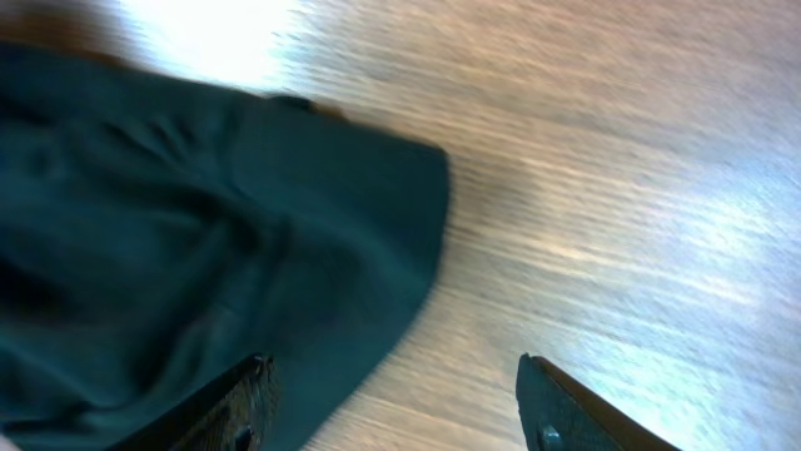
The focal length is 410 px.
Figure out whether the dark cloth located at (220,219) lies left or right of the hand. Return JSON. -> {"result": "left"}
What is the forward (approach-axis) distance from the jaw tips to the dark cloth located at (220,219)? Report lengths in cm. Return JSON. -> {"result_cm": 8.4}
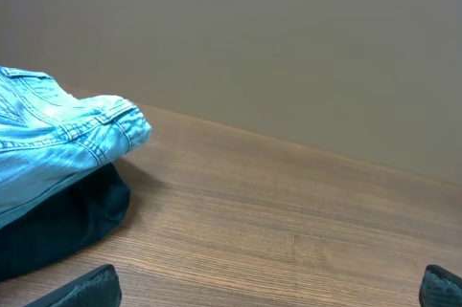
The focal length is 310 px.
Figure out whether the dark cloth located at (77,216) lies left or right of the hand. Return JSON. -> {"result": "left"}
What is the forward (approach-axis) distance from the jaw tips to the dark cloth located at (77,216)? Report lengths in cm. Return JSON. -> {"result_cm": 16.3}
